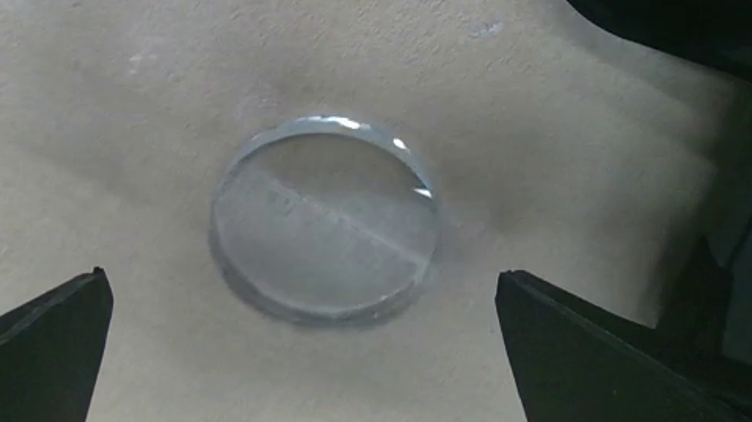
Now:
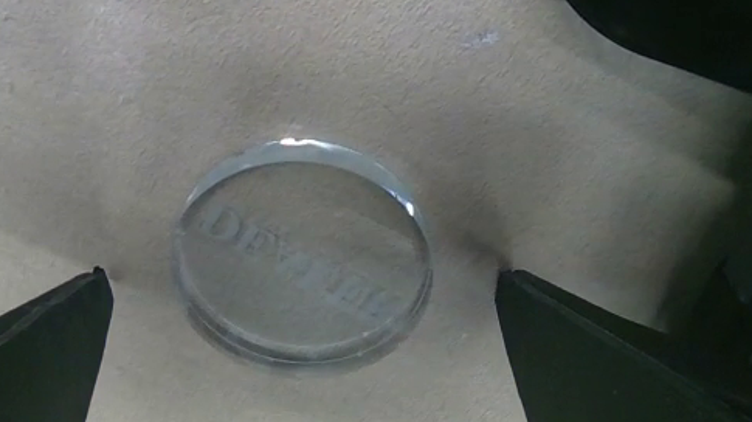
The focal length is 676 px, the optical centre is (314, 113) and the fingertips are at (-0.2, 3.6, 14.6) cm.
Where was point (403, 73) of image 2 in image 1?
[419, 58]
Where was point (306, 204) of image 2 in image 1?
[331, 173]
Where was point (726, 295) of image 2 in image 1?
[707, 263]
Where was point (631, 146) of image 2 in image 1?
[622, 126]
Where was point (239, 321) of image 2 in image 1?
[268, 283]
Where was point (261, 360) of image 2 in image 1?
[286, 320]
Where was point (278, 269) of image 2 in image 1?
[305, 234]
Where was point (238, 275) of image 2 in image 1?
[268, 239]
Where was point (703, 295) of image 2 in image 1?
[687, 267]
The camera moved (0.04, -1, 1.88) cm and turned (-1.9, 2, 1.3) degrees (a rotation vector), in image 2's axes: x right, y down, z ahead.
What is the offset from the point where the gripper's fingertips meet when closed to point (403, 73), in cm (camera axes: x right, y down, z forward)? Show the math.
Same point in image 1: (419, 58)
Lens distortion: small
Corrected for the turn = (419, 58) rotated by (1.9, -2, -1.3) degrees = (394, 34)
Disparity in y = 34 - 73 = -39 px
Pixels from centre = 34 - 113 = -79 px
Depth = (focal length * move down - pixels from centre * move ahead) / disparity = (676 * (-1) - (-79) * 1.88) / (-39) = (-676 - (-148.52)) / (-39) = -527.48 / (-39) = 13.5 cm
Right of the camera = (x - centre x) * depth / focal length = (403 - 314) * 13.5 / 676 = 1.8 cm
Down from the camera = (y - centre y) * depth / focal length = (73 - 113) * 13.5 / 676 = -0.8 cm
From the fingertips = (right, down, depth) - fingertips = (1.8, -0.8, 13.5) - (-0.2, 3.6, 14.6) = (2.0, -4.4, -1.1) cm
Would the fingertips close on that exact spot? no
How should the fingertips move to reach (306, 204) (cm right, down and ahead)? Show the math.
Same point in image 1: (331, 173)
Lens distortion: small
Corrected for the turn = (331, 173) rotated by (1.9, -2, -1.3) degrees = (308, 150)
Disparity in y = 150 - 204 = -54 px
Pixels from centre = 150 - 113 = 37 px
Depth = (focal length * move down - pixels from centre * move ahead) / disparity = (676 * (-1) - 37 * 1.88) / (-54) = (-676 - 69.56) / (-54) = -745.56 / (-54) = 13.8 cm
Right of the camera = (x - centre x) * depth / focal length = (306 - 314) * 13.8 / 676 = -0.2 cm
Down from the camera = (y - centre y) * depth / focal length = (204 - 113) * 13.8 / 676 = 1.9 cm
From the fingertips = (right, down, depth) - fingertips = (-0.2, 1.9, 13.8) - (-0.2, 3.6, 14.6) = (0.0, -1.7, -0.8) cm
Would the fingertips close on that exact spot? no
